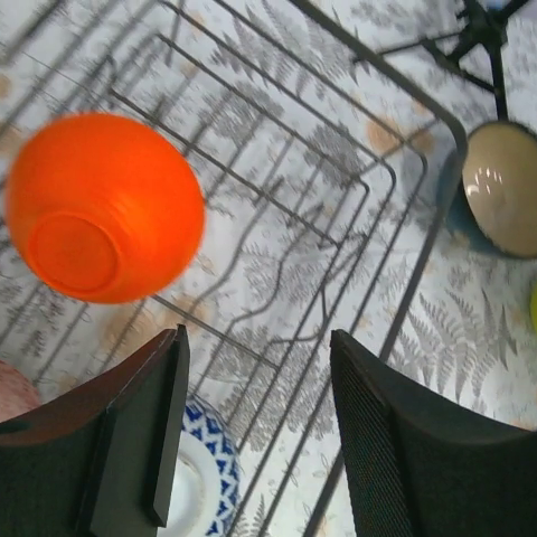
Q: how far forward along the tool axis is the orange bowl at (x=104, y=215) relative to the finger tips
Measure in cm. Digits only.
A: 8.7
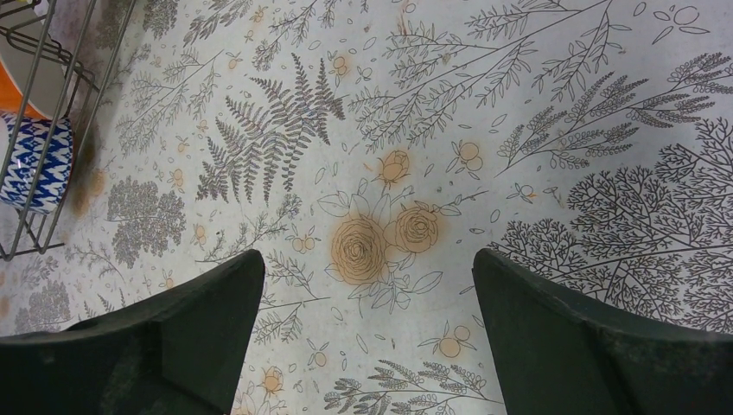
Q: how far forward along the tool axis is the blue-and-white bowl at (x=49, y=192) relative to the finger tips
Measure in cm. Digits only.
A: 16.7
